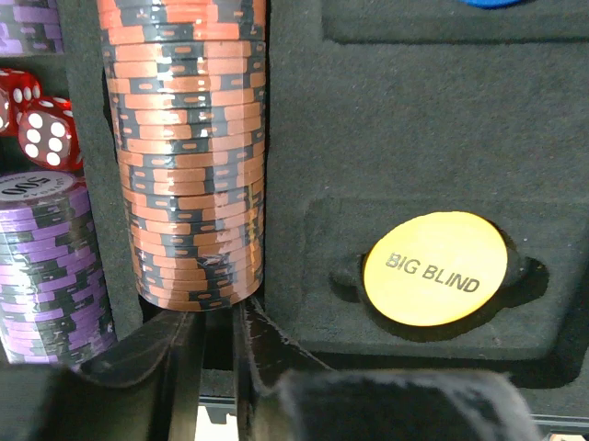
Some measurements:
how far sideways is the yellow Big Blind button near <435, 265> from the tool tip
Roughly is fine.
Right 7cm.
